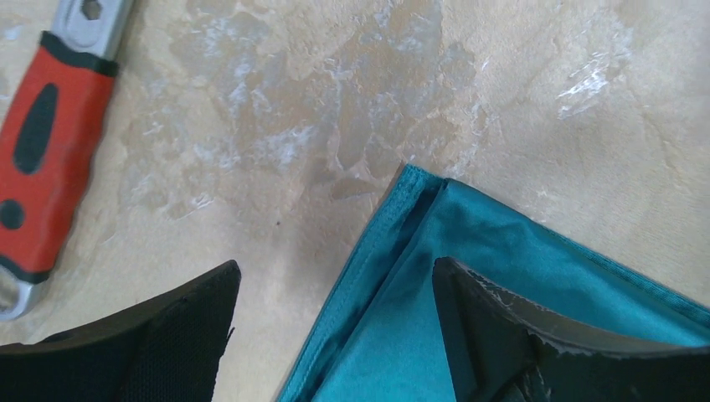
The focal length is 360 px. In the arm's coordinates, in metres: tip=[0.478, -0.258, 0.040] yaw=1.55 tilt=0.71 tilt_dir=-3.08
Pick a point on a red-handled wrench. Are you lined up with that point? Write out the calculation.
Red-handled wrench: at (53, 127)
Where the gripper would land, going straight down: (346, 251)
Gap right in the image ≈ -0.122 m
Gap up in the image ≈ 0.055 m
Image right, in the arm's axes = (cos(yaw), sin(yaw)) = (cos(1.55), sin(1.55)) = (0.021, 1.000)
Image up, in the arm's axes = (-sin(yaw), cos(yaw)) = (-1.000, 0.021)
Move = gap right × image right + gap up × image up = -0.122 × (0.021, 1.000) + 0.055 × (-1.000, 0.021) = (-0.058, -0.121) m
Target = tip + move = (0.478, -0.258) + (-0.058, -0.121) = (0.420, -0.379) m
Length of the move = √((-0.058)² + (-0.121)²) = 0.134 m
Lined up (within 0.02 m)? 0.134 ≥ 0.02, so no
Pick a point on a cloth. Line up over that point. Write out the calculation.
Cloth: at (373, 355)
Where the gripper would land, going straight down: (346, 251)
Gap right in the image ≈ 0.013 m
Gap up in the image ≈ -0.053 m
Image right, in the arm's axes = (cos(yaw), sin(yaw)) = (cos(1.55), sin(1.55)) = (0.021, 1.000)
Image up, in the arm's axes = (-sin(yaw), cos(yaw)) = (-1.000, 0.021)
Move = gap right × image right + gap up × image up = 0.013 × (0.021, 1.000) + (-0.053) × (-1.000, 0.021) = (0.053, 0.012) m
Target = tip + move = (0.478, -0.258) + (0.053, 0.012) = (0.531, -0.246) m
Length of the move = √(0.053² + 0.012²) = 0.054 m
Lined up already (within 0.02 m)? 0.054 ≥ 0.02, so no
